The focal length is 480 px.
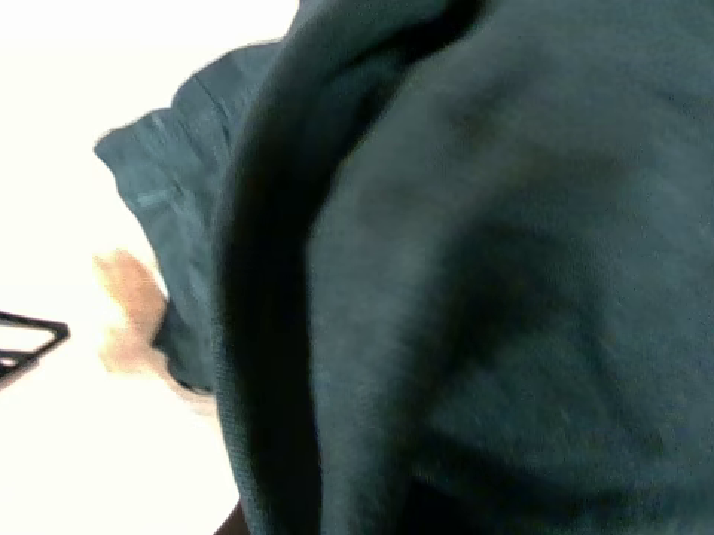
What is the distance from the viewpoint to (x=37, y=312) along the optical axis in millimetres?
533

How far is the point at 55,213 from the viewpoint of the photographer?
1.588ft

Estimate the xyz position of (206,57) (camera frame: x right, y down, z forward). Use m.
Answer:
(-0.116, -0.161, 0.361)

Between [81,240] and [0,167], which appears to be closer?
[81,240]

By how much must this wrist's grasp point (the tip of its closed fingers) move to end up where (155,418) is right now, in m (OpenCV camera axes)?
(-0.194, 0.115, 0.371)

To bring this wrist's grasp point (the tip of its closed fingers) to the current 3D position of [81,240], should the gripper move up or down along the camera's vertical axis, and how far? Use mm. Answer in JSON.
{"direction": "up", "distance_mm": 63}

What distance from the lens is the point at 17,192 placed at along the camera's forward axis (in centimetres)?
51.1

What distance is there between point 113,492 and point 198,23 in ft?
1.63

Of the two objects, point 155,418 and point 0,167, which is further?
point 0,167

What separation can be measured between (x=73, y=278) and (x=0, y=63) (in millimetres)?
243

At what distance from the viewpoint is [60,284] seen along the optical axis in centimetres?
50.2

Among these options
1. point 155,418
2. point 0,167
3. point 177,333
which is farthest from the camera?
point 0,167

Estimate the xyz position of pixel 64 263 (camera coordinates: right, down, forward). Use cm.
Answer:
(-31.1, -0.4, 49.1)

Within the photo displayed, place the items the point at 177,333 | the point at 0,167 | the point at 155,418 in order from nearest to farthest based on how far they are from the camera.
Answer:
the point at 177,333, the point at 155,418, the point at 0,167

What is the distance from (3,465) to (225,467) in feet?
1.46

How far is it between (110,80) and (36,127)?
13.0 centimetres

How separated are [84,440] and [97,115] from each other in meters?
0.36

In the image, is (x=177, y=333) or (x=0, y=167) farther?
(x=0, y=167)

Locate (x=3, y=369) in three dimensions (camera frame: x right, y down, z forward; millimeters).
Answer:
(-270, 78, 349)

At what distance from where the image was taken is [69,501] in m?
0.57

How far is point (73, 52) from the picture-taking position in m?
0.43

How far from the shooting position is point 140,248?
432mm

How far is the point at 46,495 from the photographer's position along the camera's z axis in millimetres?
599

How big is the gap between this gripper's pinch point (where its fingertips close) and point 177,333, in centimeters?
37.1

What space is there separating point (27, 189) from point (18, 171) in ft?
0.08

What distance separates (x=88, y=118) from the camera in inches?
17.10
